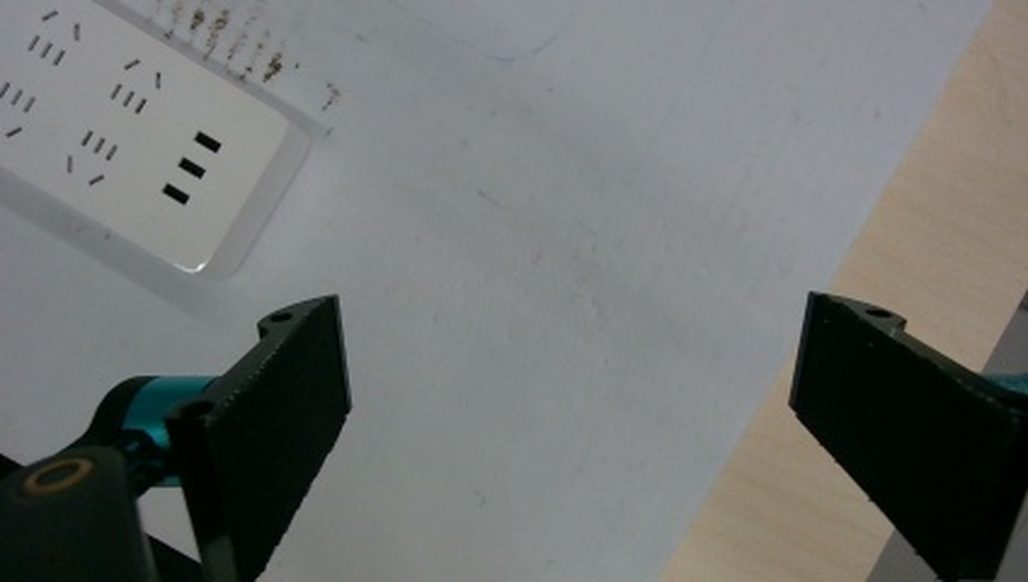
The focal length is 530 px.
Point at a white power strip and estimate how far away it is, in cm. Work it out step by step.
Position in the image: (136, 139)
Edges: (76, 209), (170, 48)
Size in the image = √((170 − 76)² + (209 − 48)²) = 186 px
True size ≈ 8.5 cm
Depth = focal length × true size ÷ size in the image = 530 × 8.5 ÷ 186 = 24.2 cm
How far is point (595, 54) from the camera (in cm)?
27.5
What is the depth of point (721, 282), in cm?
27.3
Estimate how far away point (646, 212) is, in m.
0.273
